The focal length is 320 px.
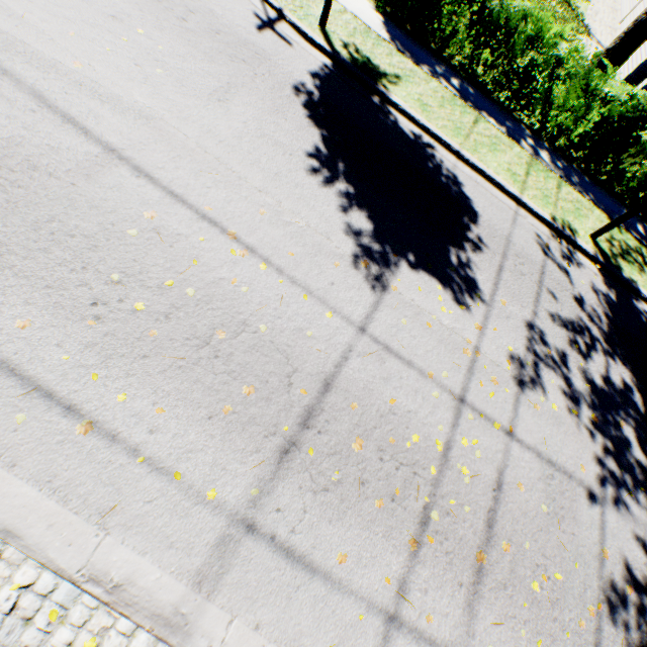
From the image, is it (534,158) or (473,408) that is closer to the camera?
(473,408)

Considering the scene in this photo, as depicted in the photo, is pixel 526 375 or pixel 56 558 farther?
pixel 526 375

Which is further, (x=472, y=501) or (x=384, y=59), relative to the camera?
(x=384, y=59)

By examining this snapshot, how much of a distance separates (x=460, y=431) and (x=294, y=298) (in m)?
2.94

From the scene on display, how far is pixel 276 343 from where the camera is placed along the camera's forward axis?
407 cm

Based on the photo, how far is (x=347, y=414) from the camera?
158 inches

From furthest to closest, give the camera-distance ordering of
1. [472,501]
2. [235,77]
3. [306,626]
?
1. [235,77]
2. [472,501]
3. [306,626]

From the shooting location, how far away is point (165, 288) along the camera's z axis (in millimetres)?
3854

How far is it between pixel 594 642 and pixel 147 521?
215 inches

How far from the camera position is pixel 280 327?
4172 millimetres

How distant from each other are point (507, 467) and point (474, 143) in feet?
23.3

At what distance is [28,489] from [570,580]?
6186 millimetres

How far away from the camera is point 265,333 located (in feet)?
13.4

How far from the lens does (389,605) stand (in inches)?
132

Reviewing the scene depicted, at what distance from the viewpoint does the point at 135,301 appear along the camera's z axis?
3680 mm

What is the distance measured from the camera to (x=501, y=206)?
7.19m

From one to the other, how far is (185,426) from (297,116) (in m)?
5.62

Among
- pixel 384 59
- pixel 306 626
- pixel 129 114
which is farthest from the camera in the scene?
pixel 384 59

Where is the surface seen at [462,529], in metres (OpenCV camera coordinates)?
(1.70, 2.51, 3.95)

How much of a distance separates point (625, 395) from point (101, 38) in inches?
427

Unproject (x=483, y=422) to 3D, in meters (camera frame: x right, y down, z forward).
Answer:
(2.32, 1.43, 4.69)

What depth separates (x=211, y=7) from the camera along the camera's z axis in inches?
249

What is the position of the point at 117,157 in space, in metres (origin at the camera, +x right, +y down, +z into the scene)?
(-2.76, -2.23, 4.34)
